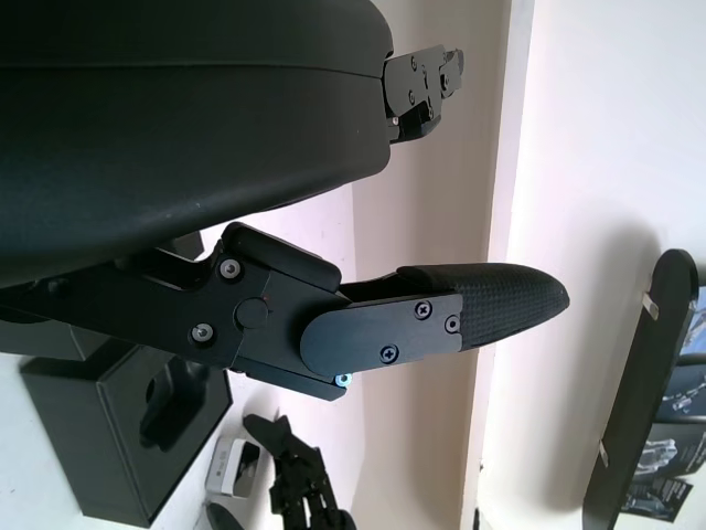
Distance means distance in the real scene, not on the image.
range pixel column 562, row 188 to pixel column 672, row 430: 21.6 in
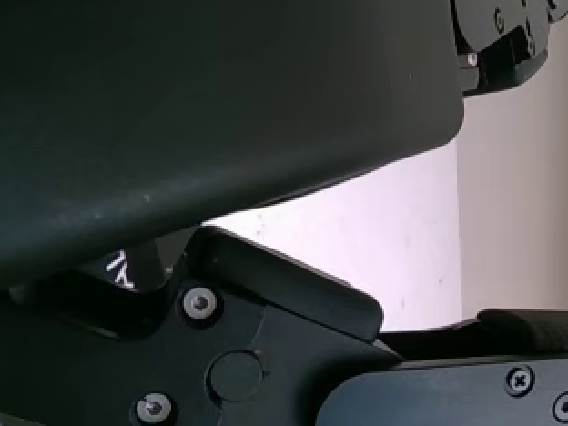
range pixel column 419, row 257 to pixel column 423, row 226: 1.1 in
